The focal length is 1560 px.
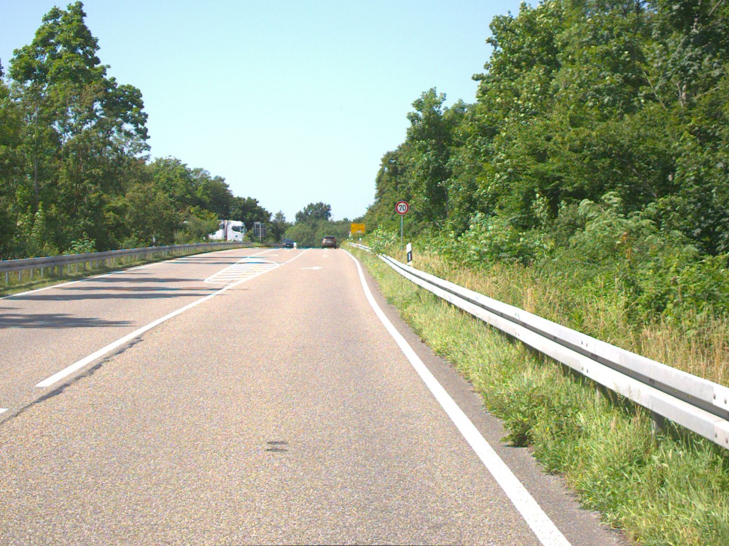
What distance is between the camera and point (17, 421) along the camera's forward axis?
492 inches

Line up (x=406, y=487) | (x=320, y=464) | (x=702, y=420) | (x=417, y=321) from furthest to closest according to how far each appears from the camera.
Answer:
(x=417, y=321) > (x=320, y=464) > (x=406, y=487) > (x=702, y=420)

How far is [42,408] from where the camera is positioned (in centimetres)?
1332

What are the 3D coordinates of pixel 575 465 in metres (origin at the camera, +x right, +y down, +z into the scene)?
(1.33, 1.21, 9.91)

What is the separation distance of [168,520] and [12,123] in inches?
1977

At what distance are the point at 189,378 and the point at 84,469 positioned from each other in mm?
6167

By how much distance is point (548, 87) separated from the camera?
52190mm

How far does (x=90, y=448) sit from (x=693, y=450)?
421 cm

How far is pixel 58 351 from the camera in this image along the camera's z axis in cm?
1945

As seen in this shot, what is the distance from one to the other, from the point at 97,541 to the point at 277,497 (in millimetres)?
1593

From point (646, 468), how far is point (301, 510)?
2.08 meters

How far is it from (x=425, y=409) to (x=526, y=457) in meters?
2.87

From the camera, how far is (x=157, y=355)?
1889cm

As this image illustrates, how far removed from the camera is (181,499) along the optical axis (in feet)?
29.4

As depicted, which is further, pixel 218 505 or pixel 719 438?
pixel 218 505

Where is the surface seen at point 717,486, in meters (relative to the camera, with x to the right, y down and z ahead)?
(1.81, 1.09, 8.05)

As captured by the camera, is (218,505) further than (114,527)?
Yes

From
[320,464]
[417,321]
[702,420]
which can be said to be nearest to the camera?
[702,420]

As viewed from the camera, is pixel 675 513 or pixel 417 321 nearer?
pixel 675 513

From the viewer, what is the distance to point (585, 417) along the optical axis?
10.9m

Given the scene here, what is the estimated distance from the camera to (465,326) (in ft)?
68.2

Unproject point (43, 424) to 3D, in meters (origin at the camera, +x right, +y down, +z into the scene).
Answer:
(-2.54, 1.20, 12.34)

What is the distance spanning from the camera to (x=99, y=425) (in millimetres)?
12275
